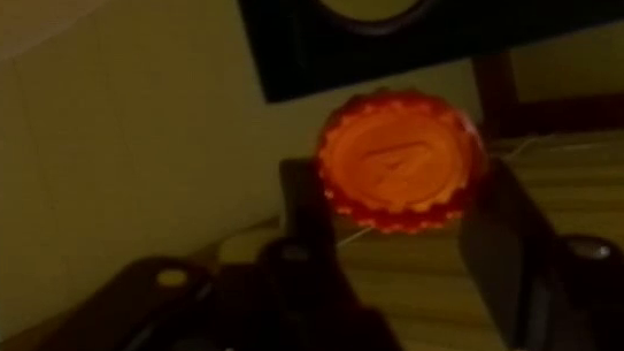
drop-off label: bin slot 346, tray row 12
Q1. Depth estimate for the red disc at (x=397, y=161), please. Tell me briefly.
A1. Somewhere near 0.5ft.

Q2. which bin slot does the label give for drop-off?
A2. The label gives bin slot 346.

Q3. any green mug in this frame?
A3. No, there's no green mug in view.

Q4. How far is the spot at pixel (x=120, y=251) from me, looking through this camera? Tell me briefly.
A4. Close to 4.8ft.

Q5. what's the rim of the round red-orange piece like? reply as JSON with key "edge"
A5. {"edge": "scalloped"}

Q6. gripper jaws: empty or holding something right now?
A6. Holding something

